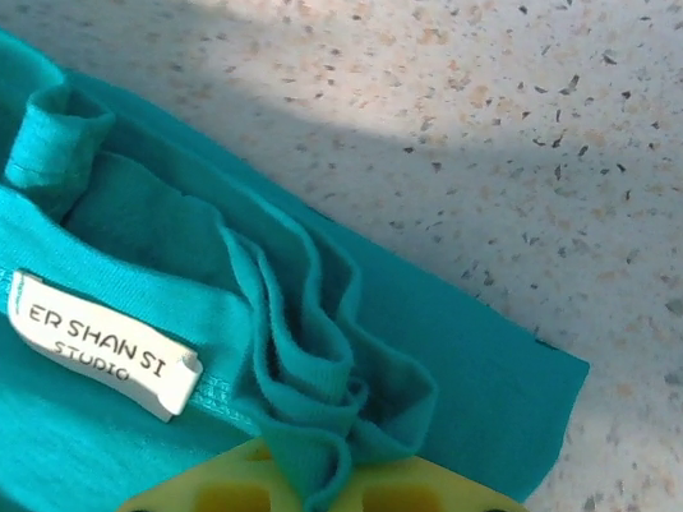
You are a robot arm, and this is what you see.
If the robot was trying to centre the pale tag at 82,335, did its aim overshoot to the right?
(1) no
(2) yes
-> (2)
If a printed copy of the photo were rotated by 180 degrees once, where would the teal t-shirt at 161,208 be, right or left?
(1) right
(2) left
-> (1)
